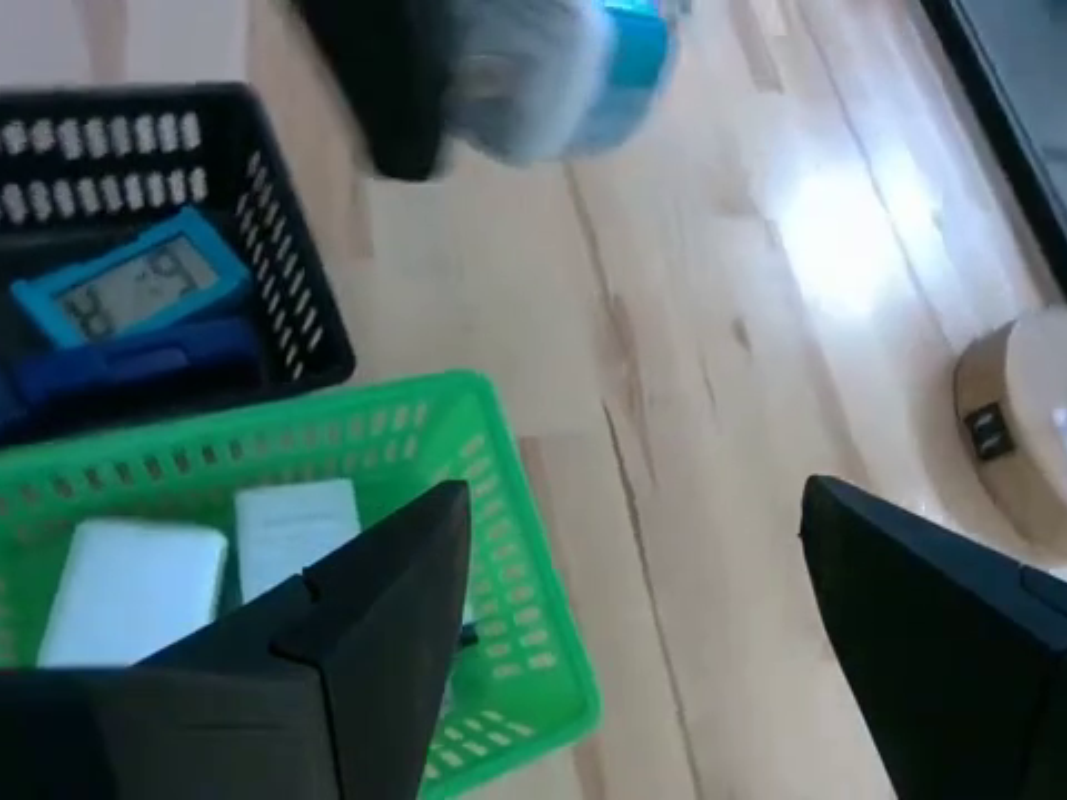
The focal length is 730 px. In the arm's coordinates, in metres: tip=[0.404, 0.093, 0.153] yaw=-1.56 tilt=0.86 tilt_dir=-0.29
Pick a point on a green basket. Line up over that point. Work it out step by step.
Green basket: at (523, 558)
Spot straight below the gripper: (459, 644)
Gap right in the picture ≈ 0.010 m
Gap up in the picture ≈ 0.020 m
Picture right, in the arm's axes = (cos(yaw), sin(yaw)) = (cos(-1.56), sin(-1.56)) = (0.011, -1.000)
Picture up, in the arm's axes = (-sin(yaw), cos(yaw)) = (1.000, 0.011)
Move = gap right × picture right + gap up × picture up = 0.010 × (0.011, -1.000) + 0.020 × (1.000, 0.011) = (0.020, -0.010) m
New position = tip + move = (0.404, 0.093) + (0.020, -0.010) = (0.424, 0.083) m
Length of the move = √(0.020² + (-0.010)²) = 0.022 m
Already lined up (within 0.02 m)? 0.022 ≥ 0.02, so no
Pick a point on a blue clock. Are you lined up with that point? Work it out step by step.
Blue clock: at (132, 276)
Spot straight below the gripper: (459, 644)
Gap right in the picture ≈ -0.123 m
Gap up in the picture ≈ 0.108 m
Picture right, in the arm's axes = (cos(yaw), sin(yaw)) = (cos(-1.56), sin(-1.56)) = (0.011, -1.000)
Picture up, in the arm's axes = (-sin(yaw), cos(yaw)) = (1.000, 0.011)
Move = gap right × picture right + gap up × picture up = -0.123 × (0.011, -1.000) + 0.108 × (1.000, 0.011) = (0.107, 0.124) m
New position = tip + move = (0.404, 0.093) + (0.107, 0.124) = (0.511, 0.217) m
Length of the move = √(0.107² + 0.124²) = 0.164 m
Lined up (within 0.02 m)? 0.164 ≥ 0.02, so no
